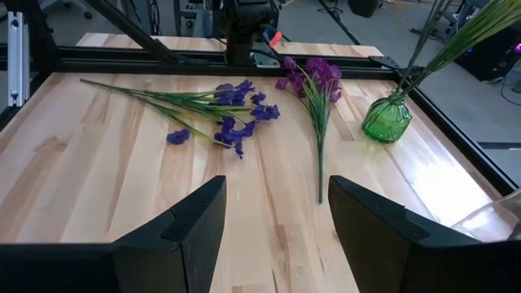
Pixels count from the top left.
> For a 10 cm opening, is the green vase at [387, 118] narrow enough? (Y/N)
Y.
